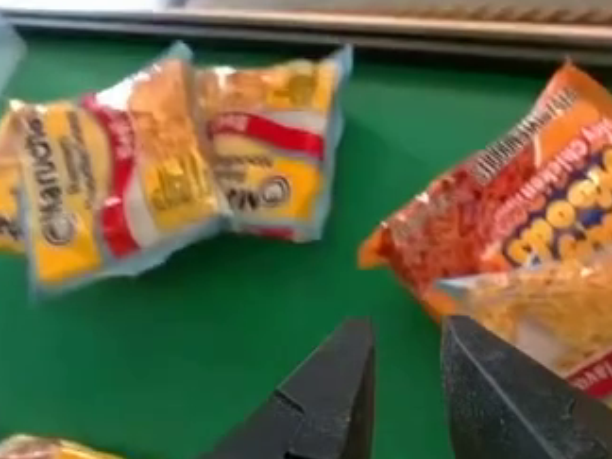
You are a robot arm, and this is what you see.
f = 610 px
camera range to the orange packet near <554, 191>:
10.9 inches
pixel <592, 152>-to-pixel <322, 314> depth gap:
2.3 inches
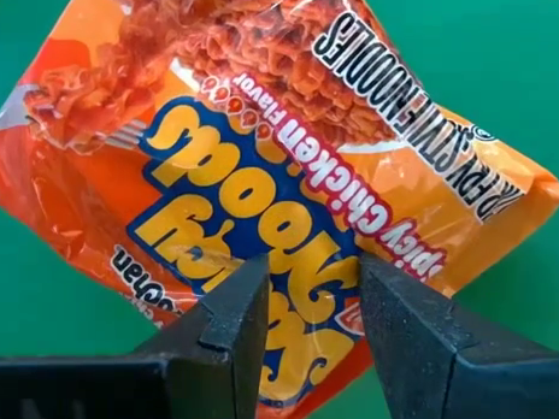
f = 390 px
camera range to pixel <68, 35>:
4.1 inches
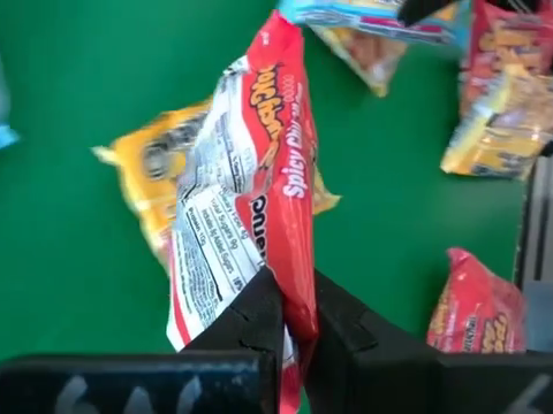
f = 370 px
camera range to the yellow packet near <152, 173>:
8.5 inches
